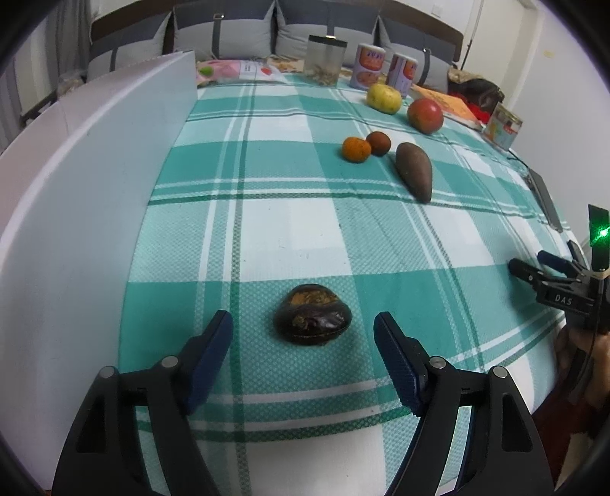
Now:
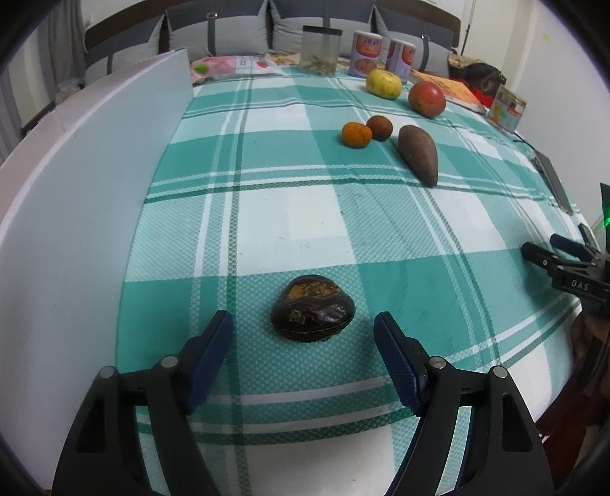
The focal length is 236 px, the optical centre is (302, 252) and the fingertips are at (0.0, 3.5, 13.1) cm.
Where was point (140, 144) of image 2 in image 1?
[146, 145]
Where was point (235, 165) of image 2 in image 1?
[238, 173]
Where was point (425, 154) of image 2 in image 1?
[421, 171]
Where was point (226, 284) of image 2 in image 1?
[229, 289]
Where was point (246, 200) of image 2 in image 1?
[249, 208]
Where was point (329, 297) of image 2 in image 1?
[329, 305]
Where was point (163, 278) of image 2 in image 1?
[168, 280]
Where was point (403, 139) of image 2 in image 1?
[400, 155]
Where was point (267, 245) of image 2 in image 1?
[268, 253]
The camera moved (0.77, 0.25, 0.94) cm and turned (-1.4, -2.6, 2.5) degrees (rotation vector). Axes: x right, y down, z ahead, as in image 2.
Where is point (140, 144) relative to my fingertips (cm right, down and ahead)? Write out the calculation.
Match in image 1: (146, 145)
Lens distortion: too large to triangulate
Estimated depth ≈ 15.7 cm
Right of the camera ≈ -14.5 cm
Down from the camera ≈ -9.7 cm
Offset = (right, down, depth) - fingertips = (-14.5, -9.7, 15.7) - (0.0, 3.5, 13.1) = (-14.5, -13.2, 2.6) cm
Between the fingers? no
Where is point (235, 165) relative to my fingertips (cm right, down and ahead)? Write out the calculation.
Match in image 1: (238, 173)
Lens distortion: too large to triangulate
Estimated depth ≈ 20.0 cm
Right of the camera ≈ -6.2 cm
Down from the camera ≈ -8.0 cm
Offset = (right, down, depth) - fingertips = (-6.2, -8.0, 20.0) - (0.0, 3.5, 13.1) = (-6.2, -11.5, 6.9) cm
Between the fingers? no
